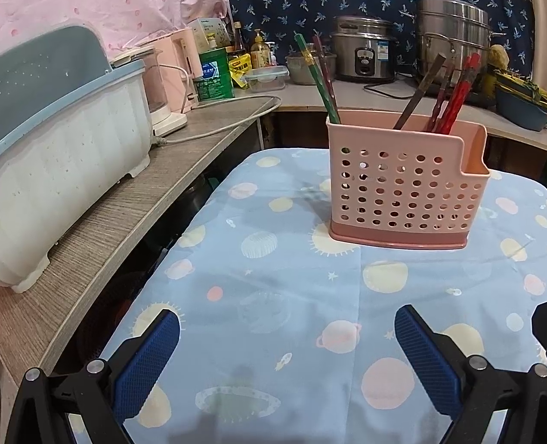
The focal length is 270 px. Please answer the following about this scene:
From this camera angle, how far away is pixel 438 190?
0.24 metres

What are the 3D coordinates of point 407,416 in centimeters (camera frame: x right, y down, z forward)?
(10.8, 15.9, 15.1)

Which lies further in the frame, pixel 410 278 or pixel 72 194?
pixel 72 194

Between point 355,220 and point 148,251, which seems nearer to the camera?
point 355,220

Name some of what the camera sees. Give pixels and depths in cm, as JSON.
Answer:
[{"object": "grey side counter", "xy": [121, 228], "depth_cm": 29.9}, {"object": "pink perforated utensil holder", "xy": [405, 193], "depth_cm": 25.1}, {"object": "blue planet-print tablecloth", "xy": [297, 313], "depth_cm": 24.9}, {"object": "rice cooker", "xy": [364, 56], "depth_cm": 74.7}]

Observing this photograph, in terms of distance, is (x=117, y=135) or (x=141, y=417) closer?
(x=141, y=417)

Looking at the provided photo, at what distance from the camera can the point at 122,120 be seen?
32.7 cm

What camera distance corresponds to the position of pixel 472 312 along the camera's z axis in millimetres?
204

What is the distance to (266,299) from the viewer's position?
268 millimetres

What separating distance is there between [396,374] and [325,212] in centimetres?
23.1

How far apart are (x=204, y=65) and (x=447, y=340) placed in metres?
0.83

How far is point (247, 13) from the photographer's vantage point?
98.3 cm

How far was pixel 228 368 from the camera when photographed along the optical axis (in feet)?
0.70

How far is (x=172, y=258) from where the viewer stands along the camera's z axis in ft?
1.09

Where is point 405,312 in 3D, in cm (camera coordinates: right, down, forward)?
(5.5, 3.8, 9.6)

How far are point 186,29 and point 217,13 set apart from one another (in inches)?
25.84

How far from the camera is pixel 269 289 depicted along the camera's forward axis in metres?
0.28

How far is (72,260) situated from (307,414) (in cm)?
31.8
